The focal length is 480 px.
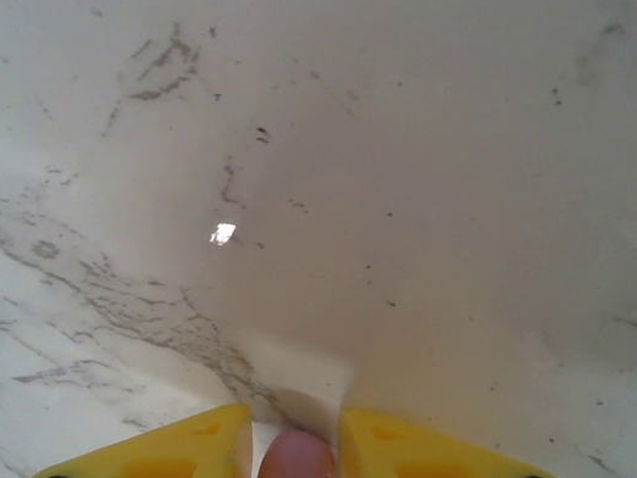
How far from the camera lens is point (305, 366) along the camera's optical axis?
8.8 centimetres

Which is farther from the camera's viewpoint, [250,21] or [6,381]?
[6,381]

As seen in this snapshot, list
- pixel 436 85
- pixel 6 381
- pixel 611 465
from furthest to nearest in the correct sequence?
pixel 6 381, pixel 611 465, pixel 436 85

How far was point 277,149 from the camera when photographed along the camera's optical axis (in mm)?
70

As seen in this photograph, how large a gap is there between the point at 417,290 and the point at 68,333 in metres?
0.072

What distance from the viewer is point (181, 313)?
0.088 metres

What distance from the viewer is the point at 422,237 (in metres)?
0.072

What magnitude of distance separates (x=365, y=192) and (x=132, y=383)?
0.067 m

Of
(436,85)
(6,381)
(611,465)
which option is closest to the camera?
(436,85)

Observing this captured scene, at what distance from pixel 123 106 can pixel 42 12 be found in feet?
0.057

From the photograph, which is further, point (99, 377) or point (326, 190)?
point (99, 377)

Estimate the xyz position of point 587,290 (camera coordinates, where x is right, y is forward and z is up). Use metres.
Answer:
(0.038, 0.070, -0.007)

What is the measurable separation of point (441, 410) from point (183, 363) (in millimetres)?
49

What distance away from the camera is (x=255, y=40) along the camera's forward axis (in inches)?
2.53

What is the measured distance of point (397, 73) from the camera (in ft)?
0.205

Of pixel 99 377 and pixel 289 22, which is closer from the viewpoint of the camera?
pixel 289 22

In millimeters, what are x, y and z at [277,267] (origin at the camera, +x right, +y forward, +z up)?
(-7, 79, -5)

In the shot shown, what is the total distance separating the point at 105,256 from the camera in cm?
8.6

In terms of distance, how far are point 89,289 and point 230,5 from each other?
0.059 metres

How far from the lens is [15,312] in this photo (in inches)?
3.88

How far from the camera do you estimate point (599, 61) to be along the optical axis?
0.057m

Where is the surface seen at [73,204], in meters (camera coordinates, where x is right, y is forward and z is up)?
(-0.043, 0.083, 0.006)
